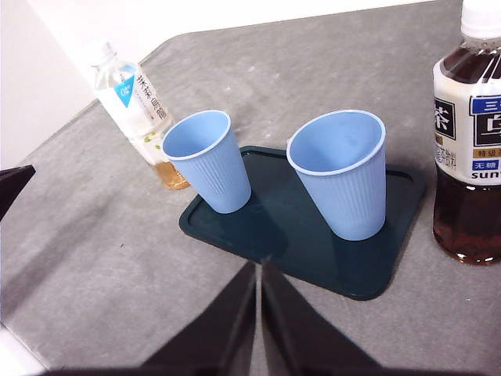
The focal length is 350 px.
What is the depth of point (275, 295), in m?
0.094
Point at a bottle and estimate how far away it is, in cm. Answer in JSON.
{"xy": [124, 90], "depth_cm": 40.5}
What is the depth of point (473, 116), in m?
0.196
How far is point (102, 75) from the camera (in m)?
0.399
